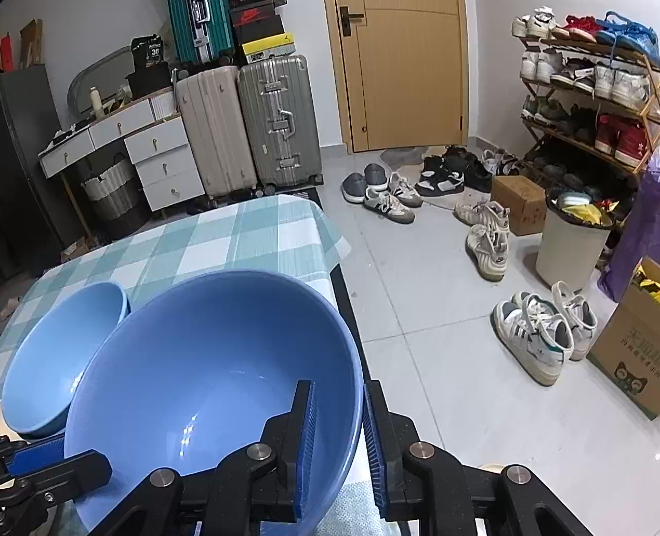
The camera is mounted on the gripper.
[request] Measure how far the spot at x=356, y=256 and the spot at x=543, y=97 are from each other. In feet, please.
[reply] roughly 4.5 ft
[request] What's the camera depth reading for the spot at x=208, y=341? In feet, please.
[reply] roughly 0.7 ft
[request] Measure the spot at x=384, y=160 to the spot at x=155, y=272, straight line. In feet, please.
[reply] roughly 6.7 ft
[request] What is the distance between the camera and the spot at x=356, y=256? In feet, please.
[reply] roughly 4.2 ft
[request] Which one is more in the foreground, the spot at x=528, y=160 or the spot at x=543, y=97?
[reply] the spot at x=543, y=97
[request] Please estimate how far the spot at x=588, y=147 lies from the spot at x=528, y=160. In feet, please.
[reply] roughly 1.8 ft
